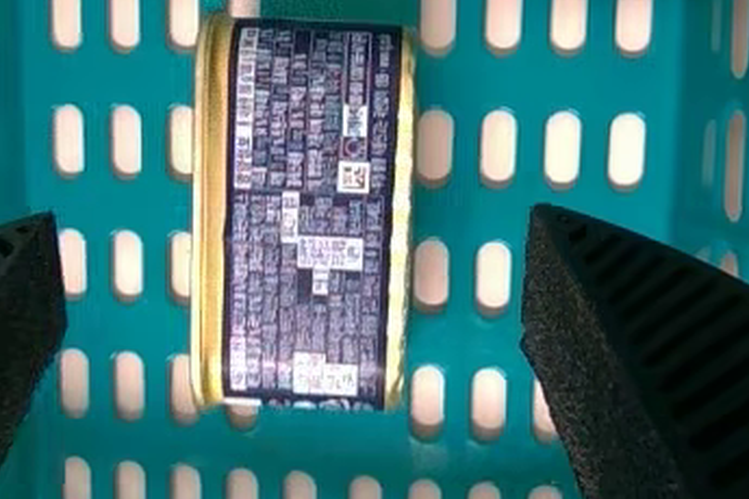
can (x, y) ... [307, 215]
